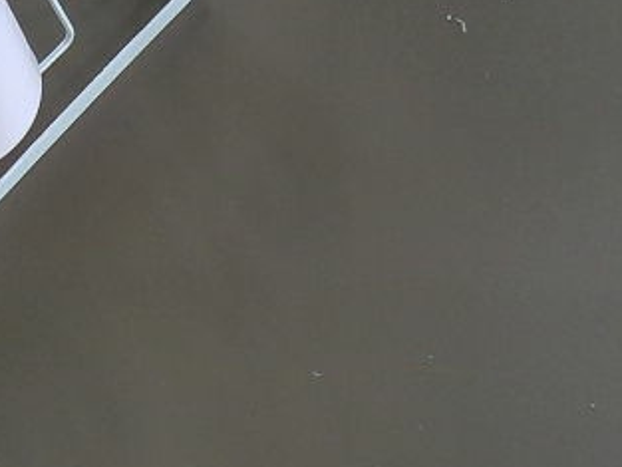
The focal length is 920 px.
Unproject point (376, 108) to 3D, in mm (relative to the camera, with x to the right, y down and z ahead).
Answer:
(30, -58, 436)

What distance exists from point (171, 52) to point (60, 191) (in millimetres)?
84

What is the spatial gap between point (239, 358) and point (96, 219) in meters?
0.09

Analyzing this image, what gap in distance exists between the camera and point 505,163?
0.43 m

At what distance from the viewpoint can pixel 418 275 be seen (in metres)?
0.42

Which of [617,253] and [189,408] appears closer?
[189,408]

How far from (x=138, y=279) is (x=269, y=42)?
0.13m

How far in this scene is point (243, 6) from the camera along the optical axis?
1.448 ft

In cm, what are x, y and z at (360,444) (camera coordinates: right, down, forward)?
(2.2, 9.2, 40.4)

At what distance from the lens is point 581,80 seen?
1.462 feet

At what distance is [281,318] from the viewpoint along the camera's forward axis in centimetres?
41.2

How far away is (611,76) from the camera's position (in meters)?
0.45

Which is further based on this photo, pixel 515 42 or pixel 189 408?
pixel 515 42

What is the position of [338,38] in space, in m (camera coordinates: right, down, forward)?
(0.013, -0.091, 0.441)

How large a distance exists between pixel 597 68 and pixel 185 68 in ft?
0.63

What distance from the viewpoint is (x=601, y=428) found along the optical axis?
413 mm

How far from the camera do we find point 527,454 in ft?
1.34

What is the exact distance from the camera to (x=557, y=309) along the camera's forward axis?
1.386ft

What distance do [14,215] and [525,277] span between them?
233 mm

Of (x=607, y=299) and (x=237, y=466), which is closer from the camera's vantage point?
(x=237, y=466)

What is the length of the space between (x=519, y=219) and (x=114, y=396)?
20.0 cm
